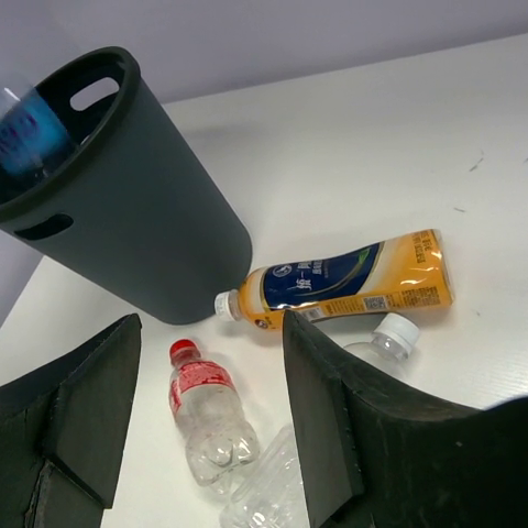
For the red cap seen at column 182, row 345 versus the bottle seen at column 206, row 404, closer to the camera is the bottle.
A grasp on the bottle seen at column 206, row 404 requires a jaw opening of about 5.8 centimetres.
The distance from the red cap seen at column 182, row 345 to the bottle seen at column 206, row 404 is 9.6 centimetres.
